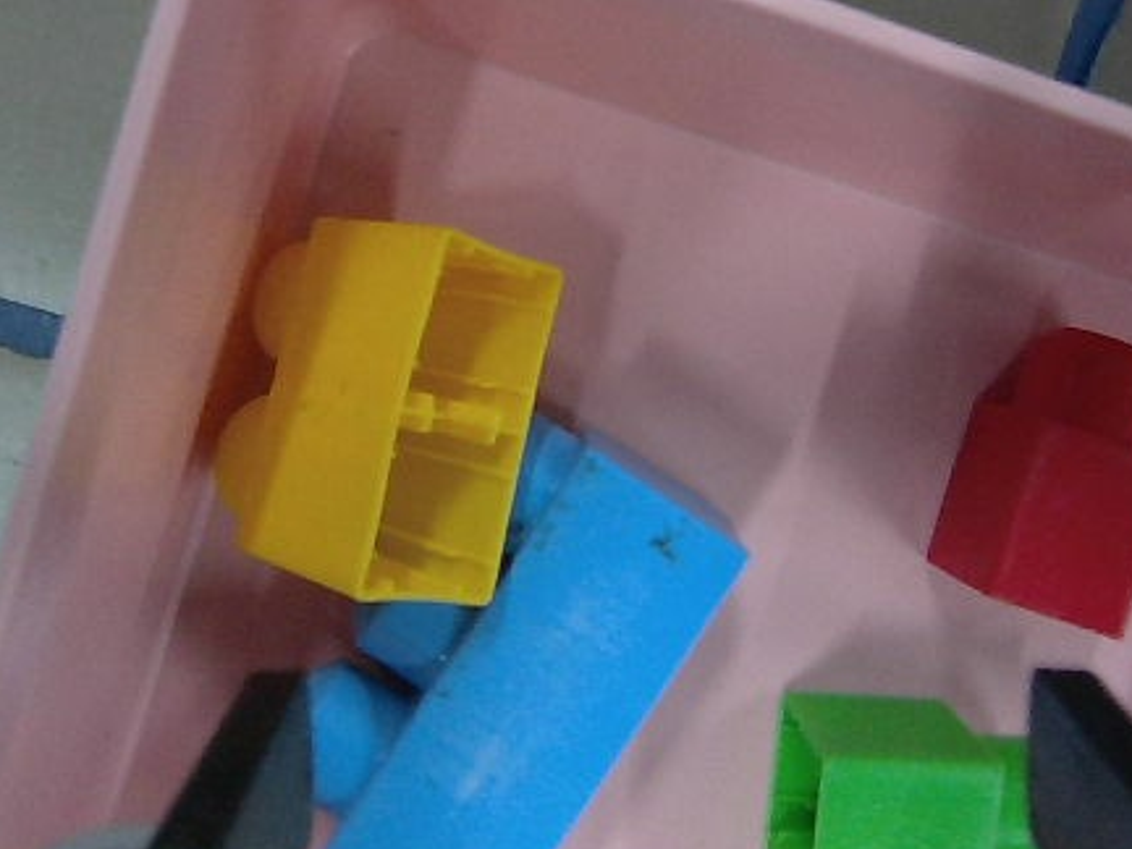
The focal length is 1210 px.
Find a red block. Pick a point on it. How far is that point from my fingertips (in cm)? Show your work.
Where the fingertips would meet: pixel (680, 689), depth ≈ 16.0 cm
Red block: pixel (1054, 504), depth ≈ 24.6 cm
Ahead = object depth - fingertip depth = 24.6 - 16.0 = 8.6 cm
Right of the fingertips ≈ 8.2 cm
Down from the fingertips ≈ -0.7 cm
Distance = √(ahead² + right² + down²) = √(8.6² + 8.2² + (-0.7)²) = 11.9 cm
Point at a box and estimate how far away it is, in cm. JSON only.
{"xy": [808, 210], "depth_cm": 26.7}
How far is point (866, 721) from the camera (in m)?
0.26
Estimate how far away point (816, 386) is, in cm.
27.1
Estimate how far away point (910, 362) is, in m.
0.27
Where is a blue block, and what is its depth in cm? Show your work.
Pixel: (611, 590)
Opposite edges: (452, 650), (630, 740)
Size in pixels = √((630 - 452)² + (740 - 650)²) = 199 px
Actual size ≈ 3.9 cm
Distance = focal length × actual size / size in pixels = 1210 × 3.9 / 199 = 23.7 cm
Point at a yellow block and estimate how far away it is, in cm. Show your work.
Pixel: (365, 478)
Opposite edges: (341, 589), (421, 226)
Size in pixels = √((421 - 341)² + (589 - 226)²) = 372 px
Actual size ≈ 6.3 cm
Distance = focal length × actual size / size in pixels = 1210 × 6.3 / 372 = 20.5 cm
